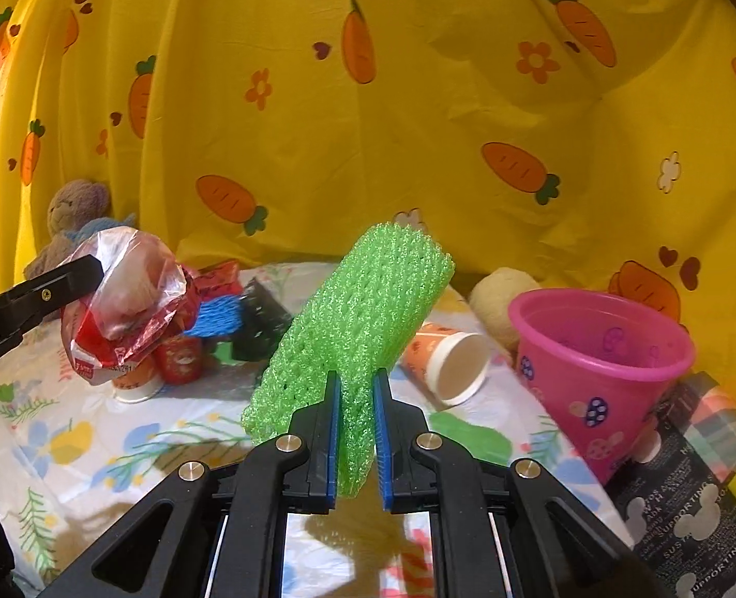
1. Depth estimate for the spot at (249, 88), please. In mm, please. Just the number.
479
2. Work out how much farther the spot at (239, 217) lies from the camera than the spot at (492, 491) does. In mm, please. Just the number.
526
3. How much more remote from the camera is the spot at (135, 161) than the spot at (147, 475)? In mm, please. Just the number.
297
4. What depth does the camera see the spot at (543, 218) at? In mm, please. Just the number.
559
